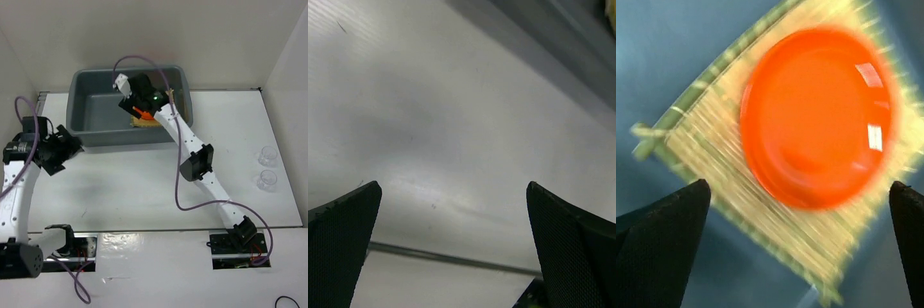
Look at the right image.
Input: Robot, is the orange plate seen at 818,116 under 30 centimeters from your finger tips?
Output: Yes.
